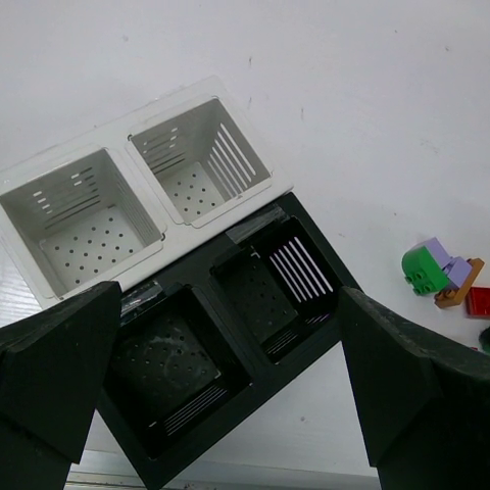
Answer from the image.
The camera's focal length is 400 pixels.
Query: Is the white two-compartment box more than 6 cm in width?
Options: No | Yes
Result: Yes
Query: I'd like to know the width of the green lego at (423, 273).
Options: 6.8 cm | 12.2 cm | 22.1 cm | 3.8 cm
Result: 3.8 cm
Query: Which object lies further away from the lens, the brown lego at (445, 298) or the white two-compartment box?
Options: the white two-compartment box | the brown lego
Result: the brown lego
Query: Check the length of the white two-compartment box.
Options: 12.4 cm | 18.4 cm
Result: 18.4 cm
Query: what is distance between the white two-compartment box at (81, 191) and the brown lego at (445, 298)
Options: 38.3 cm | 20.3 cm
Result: 38.3 cm
